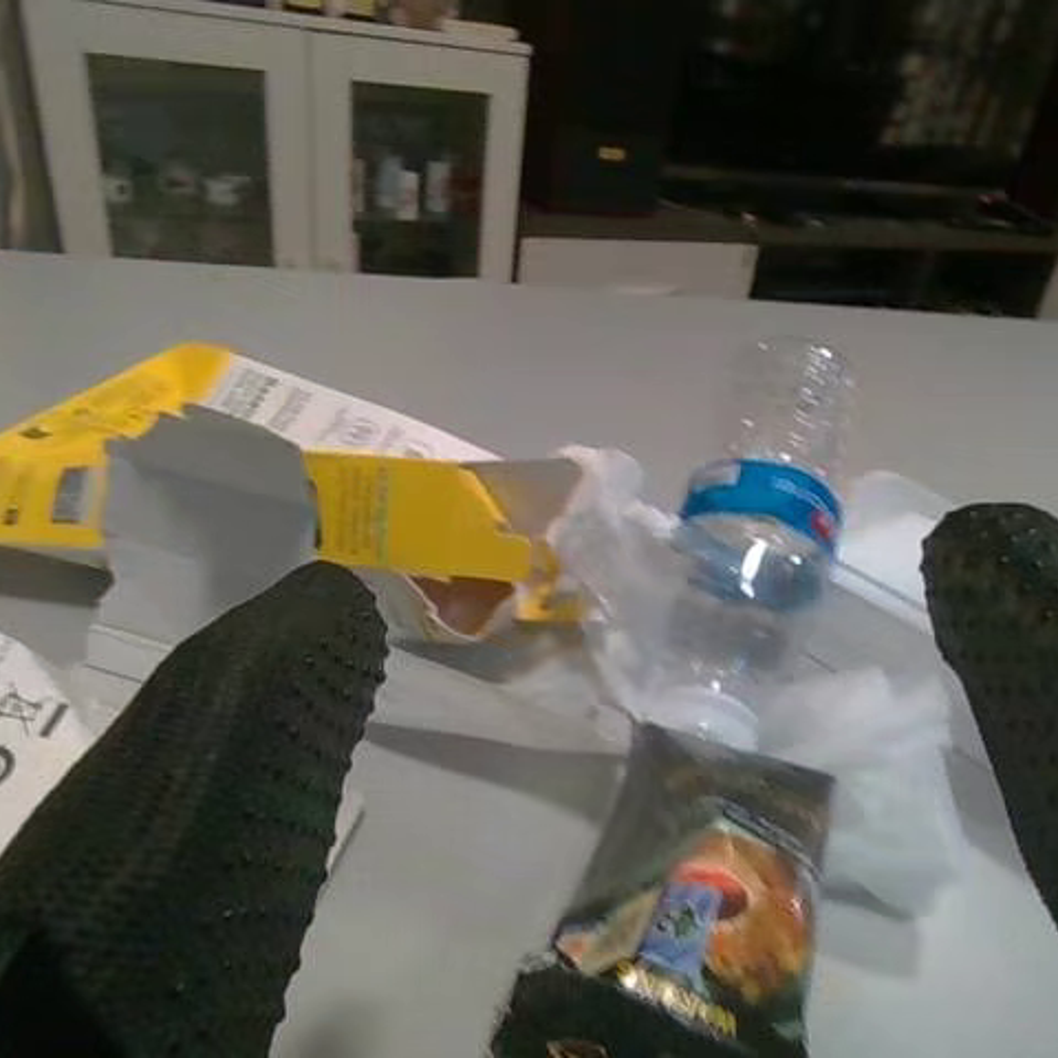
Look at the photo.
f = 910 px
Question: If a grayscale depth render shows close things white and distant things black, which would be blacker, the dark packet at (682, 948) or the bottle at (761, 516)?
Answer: The bottle

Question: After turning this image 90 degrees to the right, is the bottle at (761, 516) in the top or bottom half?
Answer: Bottom

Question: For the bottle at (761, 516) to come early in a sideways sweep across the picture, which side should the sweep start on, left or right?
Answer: Right

